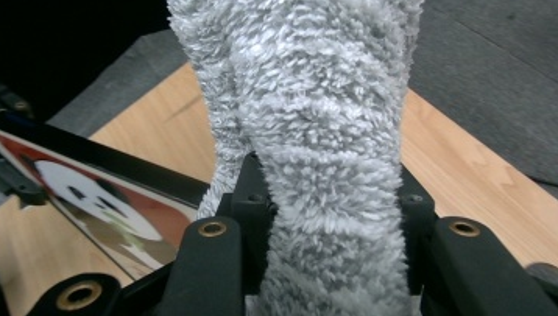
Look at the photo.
Camera-to-spot at (147, 36) range? I need it in cm.
Answer: About 148.0 centimetres from the camera.
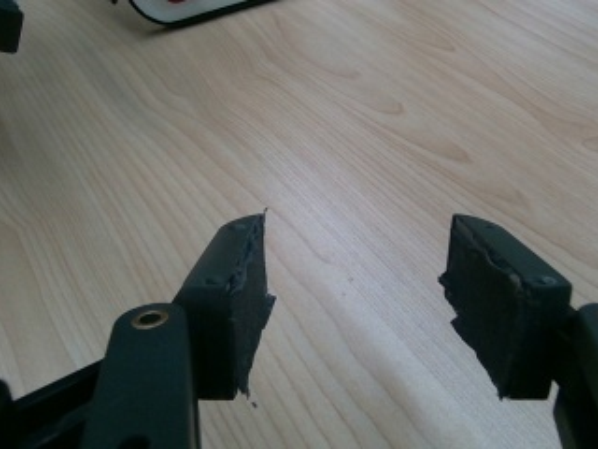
Camera-to-spot at (591, 176) range? I need it in cm.
Answer: About 19.5 centimetres from the camera.
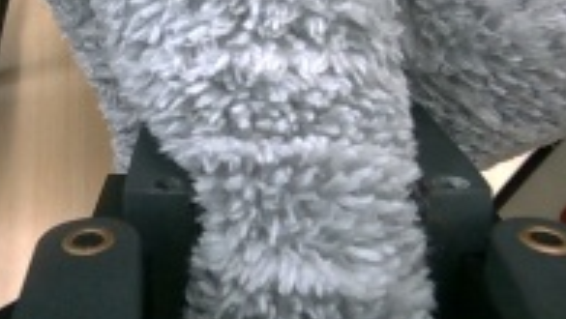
Camera-to-spot at (251, 7) range? I need it in cm.
Answer: About 7.6 centimetres from the camera.
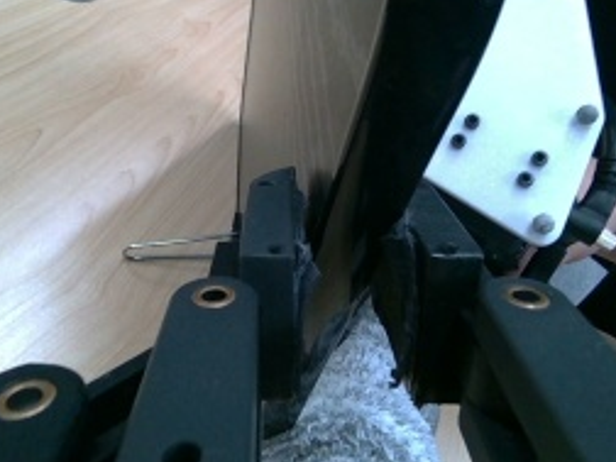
Camera-to-spot at (573, 62) range? I need it in cm.
Answer: About 14.3 centimetres from the camera.
